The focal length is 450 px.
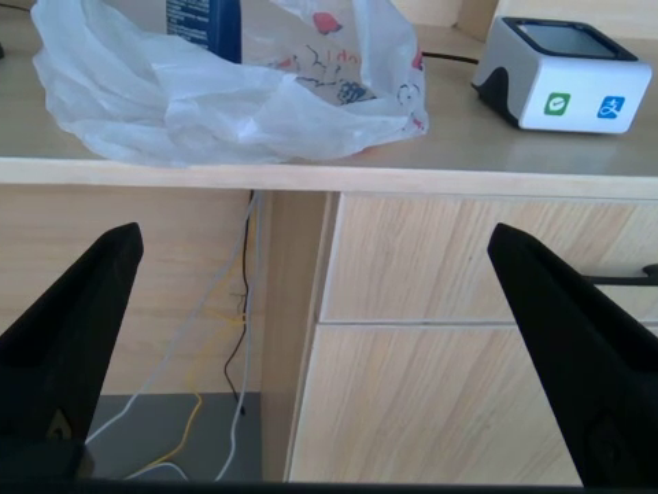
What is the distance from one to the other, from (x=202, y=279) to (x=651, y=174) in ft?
2.508

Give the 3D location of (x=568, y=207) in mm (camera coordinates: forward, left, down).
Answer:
(334, -167, -27)

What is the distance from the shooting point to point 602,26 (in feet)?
2.209

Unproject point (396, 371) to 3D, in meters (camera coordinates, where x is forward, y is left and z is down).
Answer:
(0.424, -0.060, 0.118)

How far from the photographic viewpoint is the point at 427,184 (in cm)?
30.4

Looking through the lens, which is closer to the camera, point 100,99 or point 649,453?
point 649,453

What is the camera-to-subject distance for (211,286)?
919mm

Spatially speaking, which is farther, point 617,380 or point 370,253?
point 370,253

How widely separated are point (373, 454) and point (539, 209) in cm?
34.3

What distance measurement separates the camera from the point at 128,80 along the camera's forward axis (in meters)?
0.254

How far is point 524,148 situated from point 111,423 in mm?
1074

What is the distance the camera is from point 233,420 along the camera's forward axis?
107.6 cm

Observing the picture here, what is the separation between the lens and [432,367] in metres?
0.423

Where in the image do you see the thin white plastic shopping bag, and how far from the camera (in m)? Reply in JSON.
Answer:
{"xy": [232, 95], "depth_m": 0.201}

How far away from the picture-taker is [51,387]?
0.069 m

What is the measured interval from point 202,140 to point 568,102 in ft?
1.014

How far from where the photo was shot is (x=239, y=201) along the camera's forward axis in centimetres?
81.0

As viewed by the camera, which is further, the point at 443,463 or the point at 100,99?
the point at 443,463
